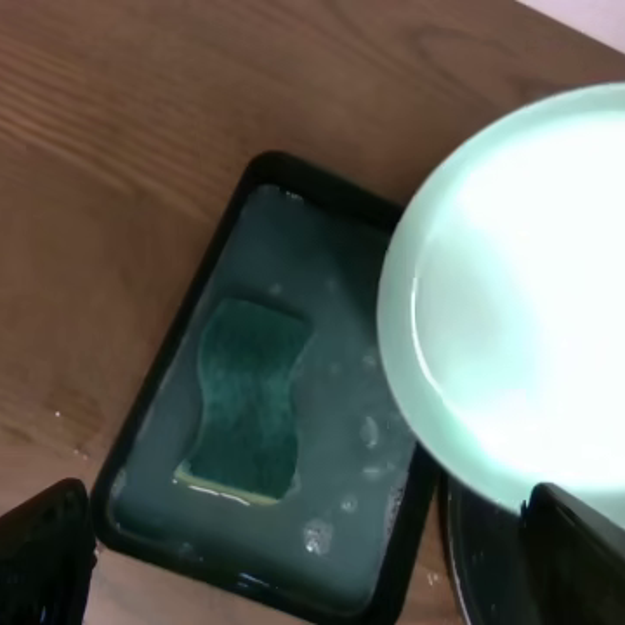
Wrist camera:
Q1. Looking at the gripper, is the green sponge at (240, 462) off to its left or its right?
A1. left

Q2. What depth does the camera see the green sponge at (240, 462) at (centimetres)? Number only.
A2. 33.8

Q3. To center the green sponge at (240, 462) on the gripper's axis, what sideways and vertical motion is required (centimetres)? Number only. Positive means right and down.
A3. -4.0, 15.7

